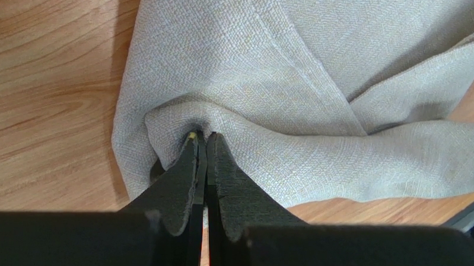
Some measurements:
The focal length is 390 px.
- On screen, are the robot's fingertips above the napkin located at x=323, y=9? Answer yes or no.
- no
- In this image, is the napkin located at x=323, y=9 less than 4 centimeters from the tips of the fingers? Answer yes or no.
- no
